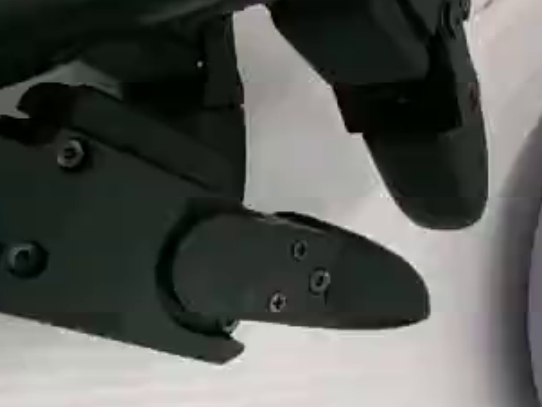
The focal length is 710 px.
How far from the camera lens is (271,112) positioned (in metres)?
0.20

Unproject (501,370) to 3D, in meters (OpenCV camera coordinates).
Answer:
(0.078, 0.057, 0.236)

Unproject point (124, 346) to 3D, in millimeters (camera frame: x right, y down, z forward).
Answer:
(-35, 34, 180)

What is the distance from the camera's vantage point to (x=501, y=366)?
23.6 cm

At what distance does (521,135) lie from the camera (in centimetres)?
23.9

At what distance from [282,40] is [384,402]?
112mm

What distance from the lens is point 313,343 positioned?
204 mm

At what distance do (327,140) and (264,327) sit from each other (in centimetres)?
5.5

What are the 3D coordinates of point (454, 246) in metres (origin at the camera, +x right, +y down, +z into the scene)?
(0.060, 0.014, 0.227)

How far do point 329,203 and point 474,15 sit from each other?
8.6 centimetres

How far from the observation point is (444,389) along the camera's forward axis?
0.738 feet

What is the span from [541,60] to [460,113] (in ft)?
0.43

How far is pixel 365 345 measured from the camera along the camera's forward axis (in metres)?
0.21

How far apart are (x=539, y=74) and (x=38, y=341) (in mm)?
183

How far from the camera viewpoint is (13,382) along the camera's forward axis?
0.17 m

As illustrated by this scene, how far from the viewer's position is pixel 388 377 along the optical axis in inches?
8.47

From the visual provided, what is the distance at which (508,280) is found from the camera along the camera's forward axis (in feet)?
0.78
